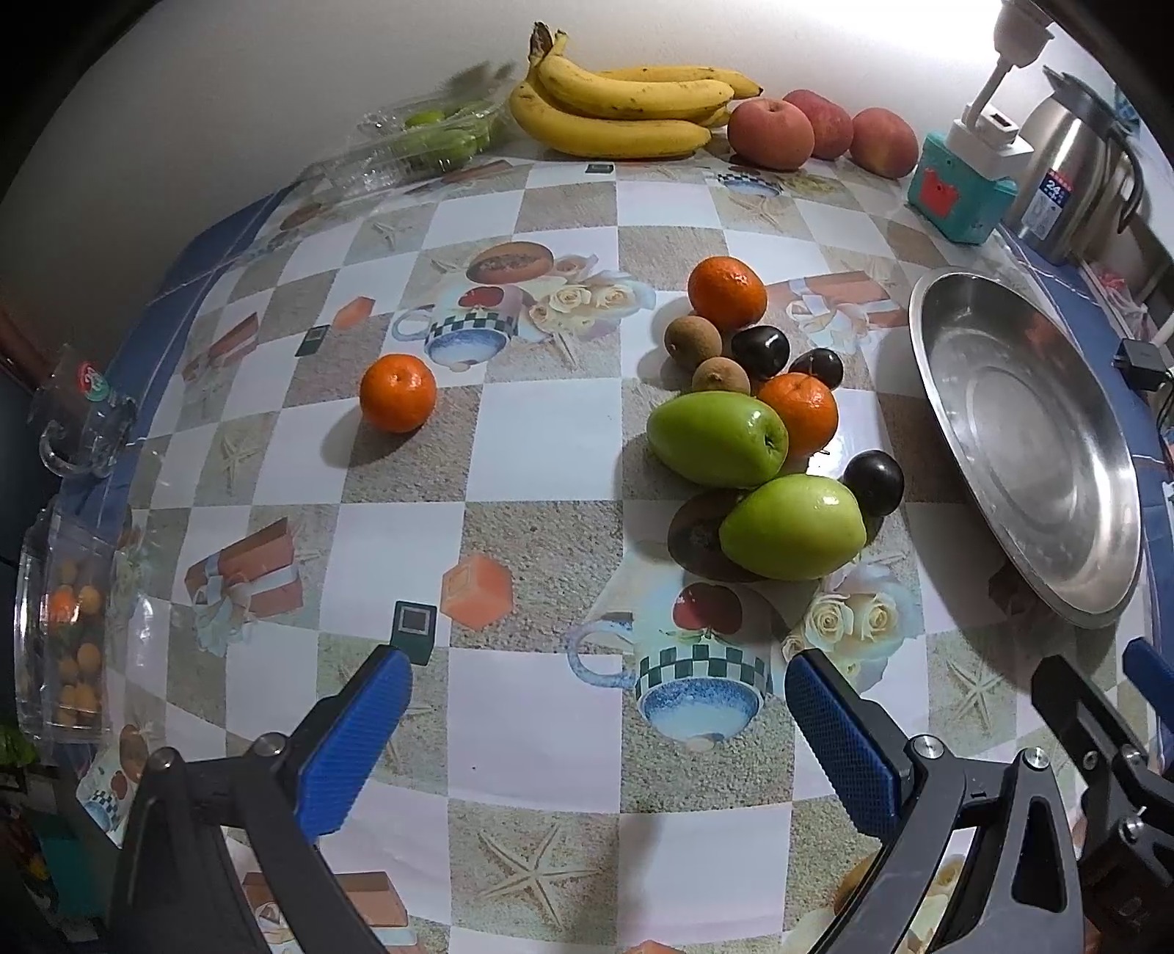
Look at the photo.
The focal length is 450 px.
### Suppose this picture is shown in an ordinary, unmirrored preview. Does the orange at pixel (397, 389) appear on the left or right side of the green fruit at pixel (719, 439)?
[1] right [2] left
2

### Making a two-panel strip of the orange at pixel (397, 389) and the green fruit at pixel (719, 439) arranged as they are in the photo, which panel goes on the right, the green fruit at pixel (719, 439) or the orange at pixel (397, 389)?
[1] the green fruit [2] the orange
1

